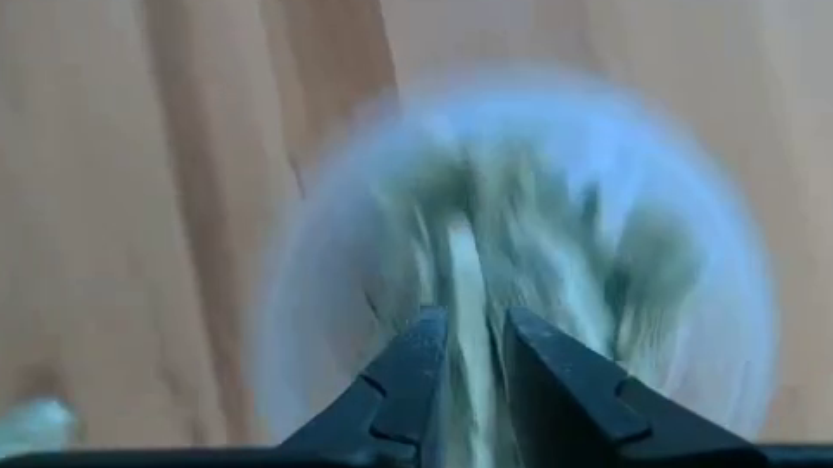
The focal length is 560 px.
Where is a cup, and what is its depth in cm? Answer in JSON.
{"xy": [524, 266], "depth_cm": 12.0}
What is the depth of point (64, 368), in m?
0.200
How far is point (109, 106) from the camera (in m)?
0.202
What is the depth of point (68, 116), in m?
0.202
